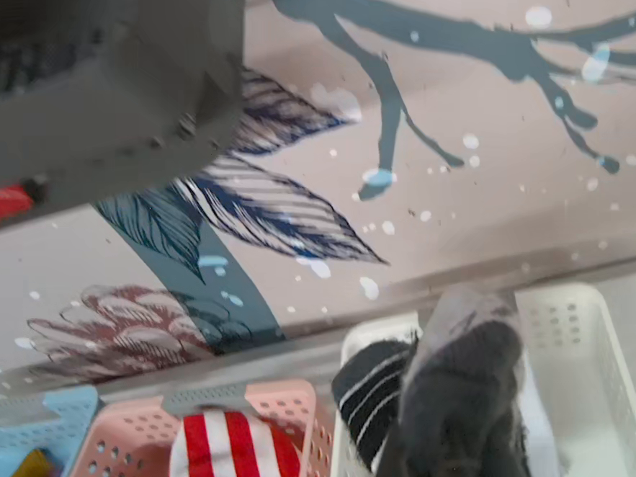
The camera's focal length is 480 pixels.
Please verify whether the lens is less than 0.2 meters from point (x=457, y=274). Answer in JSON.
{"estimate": false}
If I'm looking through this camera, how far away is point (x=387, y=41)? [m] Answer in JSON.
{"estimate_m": 0.339}
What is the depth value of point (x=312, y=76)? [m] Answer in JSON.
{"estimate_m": 0.368}
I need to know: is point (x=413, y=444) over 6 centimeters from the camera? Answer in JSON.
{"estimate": true}
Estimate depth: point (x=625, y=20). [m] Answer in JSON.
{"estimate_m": 0.303}
